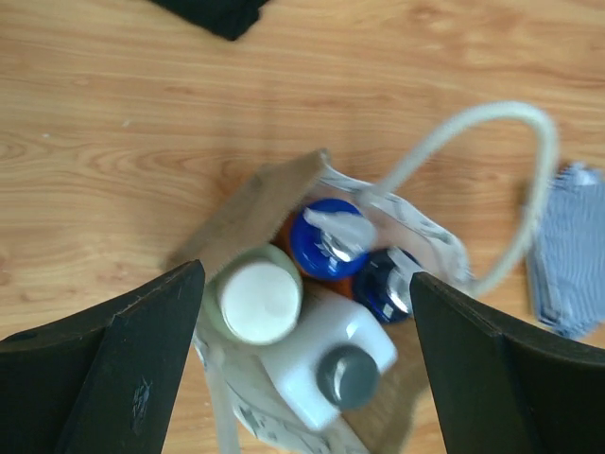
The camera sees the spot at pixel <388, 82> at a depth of 41.0 centimeters.
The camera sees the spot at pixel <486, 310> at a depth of 10.1 centimeters.
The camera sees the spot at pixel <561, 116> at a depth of 48.9 centimeters.
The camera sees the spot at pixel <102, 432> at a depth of 8.0 centimeters.
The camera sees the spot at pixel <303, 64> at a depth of 38.0 centimeters.
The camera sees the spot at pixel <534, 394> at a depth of 6.8 centimeters.
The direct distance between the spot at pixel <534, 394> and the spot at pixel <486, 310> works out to 3.4 centimeters.
